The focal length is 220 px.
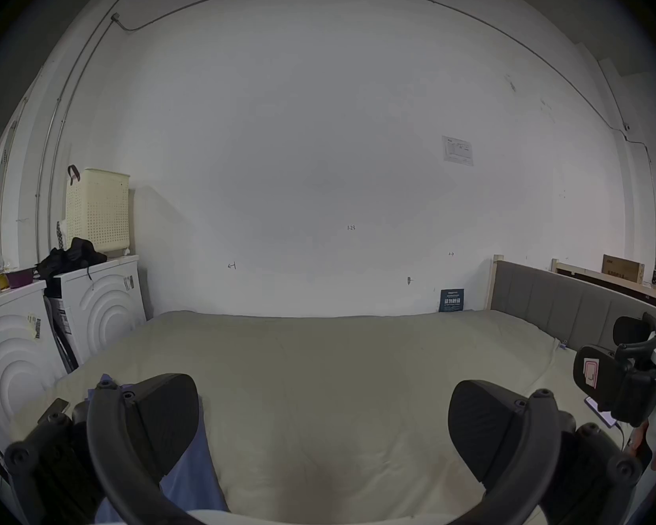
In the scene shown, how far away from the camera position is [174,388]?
2.64 inches

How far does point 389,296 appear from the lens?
1228mm

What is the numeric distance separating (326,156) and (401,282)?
79.9 centimetres

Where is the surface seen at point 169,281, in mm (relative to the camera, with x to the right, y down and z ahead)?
(-968, 103, 1147)

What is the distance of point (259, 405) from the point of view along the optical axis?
1.592ft

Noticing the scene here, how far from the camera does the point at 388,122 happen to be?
43.00 inches

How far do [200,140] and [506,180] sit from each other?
1.978 metres

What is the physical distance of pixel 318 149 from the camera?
1.101 m

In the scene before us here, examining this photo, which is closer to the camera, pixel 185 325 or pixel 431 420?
pixel 431 420

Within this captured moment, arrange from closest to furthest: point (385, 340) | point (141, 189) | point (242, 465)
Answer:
point (242, 465) → point (385, 340) → point (141, 189)

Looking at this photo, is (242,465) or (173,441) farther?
(242,465)

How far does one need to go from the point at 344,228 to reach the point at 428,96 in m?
1.030

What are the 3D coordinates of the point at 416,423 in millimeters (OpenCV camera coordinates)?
(216, 384, 418)

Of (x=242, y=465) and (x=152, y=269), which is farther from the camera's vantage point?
(x=152, y=269)

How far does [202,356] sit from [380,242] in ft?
3.288

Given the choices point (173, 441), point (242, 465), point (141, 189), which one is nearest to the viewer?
point (173, 441)

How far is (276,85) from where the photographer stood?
1021 mm

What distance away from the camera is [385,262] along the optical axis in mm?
1201

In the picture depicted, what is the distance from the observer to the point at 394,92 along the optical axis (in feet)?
3.479

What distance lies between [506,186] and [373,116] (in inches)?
39.91

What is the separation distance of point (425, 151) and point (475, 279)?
2.794 ft

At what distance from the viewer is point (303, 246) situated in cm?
116.7

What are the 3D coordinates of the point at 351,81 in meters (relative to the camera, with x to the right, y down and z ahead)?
(0.139, -1.064, 1.039)
